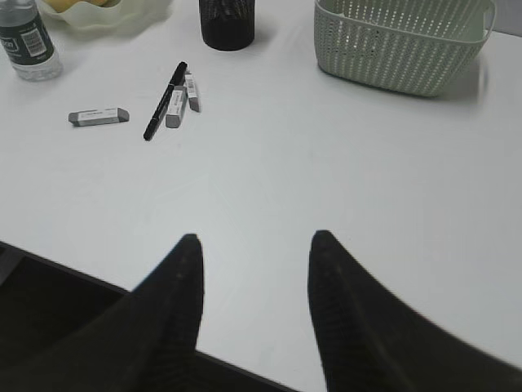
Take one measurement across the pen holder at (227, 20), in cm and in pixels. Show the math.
Actual size ≈ 7.1 cm
Edge pixels: (201, 25), (254, 25)
Size in pixels = 254 − 201 = 53 px
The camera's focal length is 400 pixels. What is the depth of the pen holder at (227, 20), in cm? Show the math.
Distance from the camera = focal length × actual size / size in pixels = 400 × 7.1 / 53 = 53.6 cm
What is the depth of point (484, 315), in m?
0.335
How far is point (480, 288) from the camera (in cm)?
35.0
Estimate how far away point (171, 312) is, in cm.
8.1
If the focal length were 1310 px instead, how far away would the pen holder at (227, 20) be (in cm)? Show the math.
Distance from the camera = focal length × actual size / size in pixels = 1310 × 7.1 / 53 = 175.5 cm
